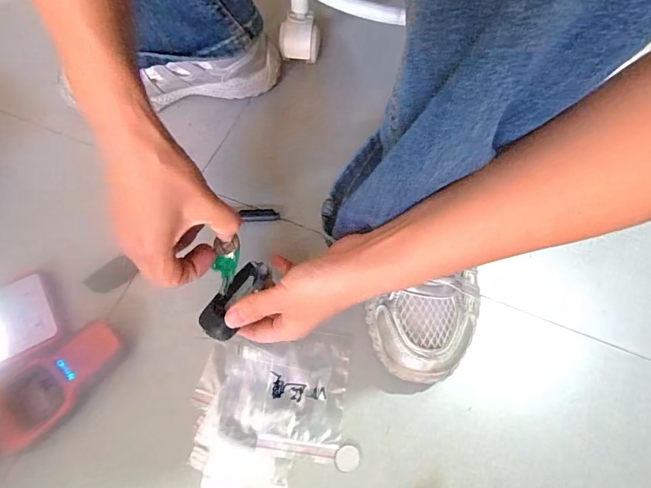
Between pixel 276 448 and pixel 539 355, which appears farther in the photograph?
pixel 539 355

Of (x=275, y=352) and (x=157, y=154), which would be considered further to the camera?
(x=275, y=352)

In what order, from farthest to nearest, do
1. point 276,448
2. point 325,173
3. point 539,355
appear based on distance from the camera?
1. point 325,173
2. point 539,355
3. point 276,448

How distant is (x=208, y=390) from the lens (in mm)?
356

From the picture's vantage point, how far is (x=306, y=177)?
452 mm

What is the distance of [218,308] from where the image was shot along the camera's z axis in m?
0.325

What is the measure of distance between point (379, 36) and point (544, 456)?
52.1 cm

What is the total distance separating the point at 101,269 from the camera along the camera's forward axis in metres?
0.404

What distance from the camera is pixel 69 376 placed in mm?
343

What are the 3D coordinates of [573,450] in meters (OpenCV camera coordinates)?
(0.210, 0.176, 0.347)

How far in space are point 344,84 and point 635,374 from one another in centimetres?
43.5

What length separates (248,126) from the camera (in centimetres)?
48.4

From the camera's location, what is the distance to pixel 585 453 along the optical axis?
34.6 centimetres

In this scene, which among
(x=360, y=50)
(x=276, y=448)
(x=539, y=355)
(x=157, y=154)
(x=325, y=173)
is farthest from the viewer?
(x=360, y=50)

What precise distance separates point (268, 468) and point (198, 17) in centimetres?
41.7

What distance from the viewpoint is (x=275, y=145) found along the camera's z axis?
0.473 meters

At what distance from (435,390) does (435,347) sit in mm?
55

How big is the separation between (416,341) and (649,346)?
0.238 metres

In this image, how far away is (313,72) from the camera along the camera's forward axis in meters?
0.519

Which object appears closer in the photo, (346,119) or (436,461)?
(436,461)

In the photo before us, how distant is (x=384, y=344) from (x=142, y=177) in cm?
22.9

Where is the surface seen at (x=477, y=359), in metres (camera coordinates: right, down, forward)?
(0.140, 0.106, 0.376)

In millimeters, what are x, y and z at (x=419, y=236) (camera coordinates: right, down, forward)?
(58, -4, 251)
